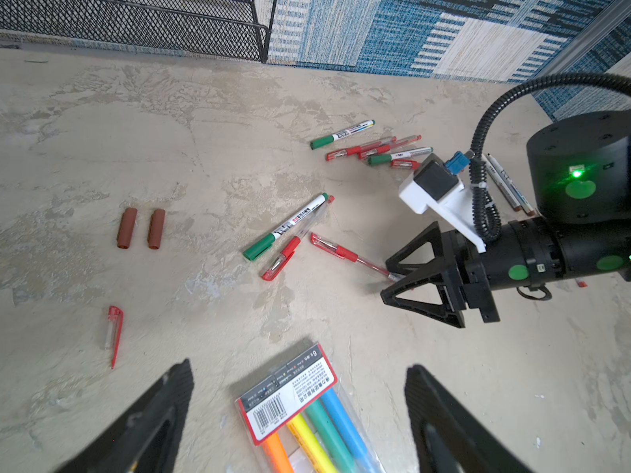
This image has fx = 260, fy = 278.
Operator: how far away is point (97, 428) from the camera in this shot
Robot: That's 21.1 cm.
Operator: how far is it point (317, 393) to point (161, 437)
Robot: ~21.4 cm
Operator: Which is closer: point (41, 143), point (161, 437)?
Robot: Should be point (161, 437).
Operator: Tell me how far into the scene point (254, 251) sits, measured from the camera.
Robot: 30.3 cm.
Operator: Please estimate how far point (97, 428) lies from point (41, 143).
Robot: About 29.5 cm apart.
Operator: what depth is point (221, 263) at
Robot: About 29.6 cm.
Operator: Give the depth of point (317, 393) relative to the camera.
Robot: Maybe 25.8 cm.
Operator: Could you estimate how far point (77, 425) is from the camera?
Robot: It's 20.7 cm away.
